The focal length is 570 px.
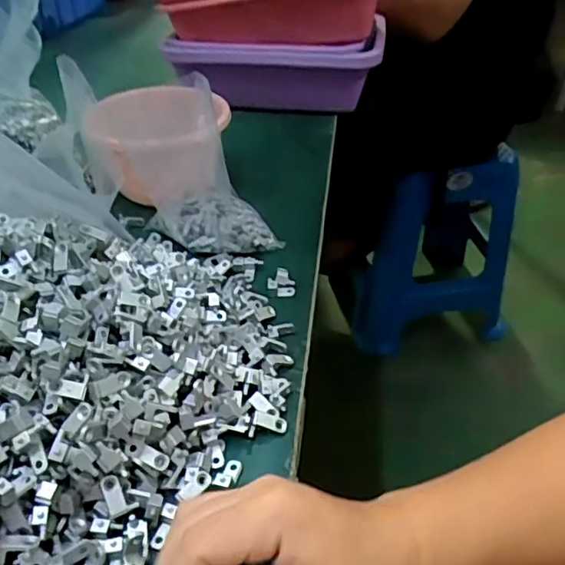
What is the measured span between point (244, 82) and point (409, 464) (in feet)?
2.703

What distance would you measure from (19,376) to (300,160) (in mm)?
442

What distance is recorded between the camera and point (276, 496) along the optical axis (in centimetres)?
24.8

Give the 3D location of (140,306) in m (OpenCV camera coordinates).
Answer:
(-0.095, 0.016, 0.381)

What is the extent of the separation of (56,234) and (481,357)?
114.4 cm

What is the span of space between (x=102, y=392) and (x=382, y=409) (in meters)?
0.985

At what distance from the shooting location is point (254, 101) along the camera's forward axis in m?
0.745

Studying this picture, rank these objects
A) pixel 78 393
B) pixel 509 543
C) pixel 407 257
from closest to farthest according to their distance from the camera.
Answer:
1. pixel 509 543
2. pixel 78 393
3. pixel 407 257

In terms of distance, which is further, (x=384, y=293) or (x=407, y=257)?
(x=407, y=257)

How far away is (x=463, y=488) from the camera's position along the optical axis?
0.964ft

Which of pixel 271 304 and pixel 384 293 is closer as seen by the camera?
pixel 271 304

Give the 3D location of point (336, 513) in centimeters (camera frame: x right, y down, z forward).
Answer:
(2.4, 10.4, 25.6)

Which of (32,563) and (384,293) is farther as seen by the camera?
(384,293)

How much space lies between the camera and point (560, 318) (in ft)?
4.429

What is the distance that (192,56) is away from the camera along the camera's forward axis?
0.701m

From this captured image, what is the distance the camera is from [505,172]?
43.95 inches

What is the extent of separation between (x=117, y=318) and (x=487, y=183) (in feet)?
3.135

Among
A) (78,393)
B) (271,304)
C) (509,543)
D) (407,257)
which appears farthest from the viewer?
(407,257)

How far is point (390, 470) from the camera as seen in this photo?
3.755ft

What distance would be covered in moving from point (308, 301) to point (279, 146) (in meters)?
0.284

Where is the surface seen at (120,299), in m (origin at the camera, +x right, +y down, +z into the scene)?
(-0.108, 0.011, 0.379)

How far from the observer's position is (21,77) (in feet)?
2.242

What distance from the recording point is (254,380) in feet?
1.321
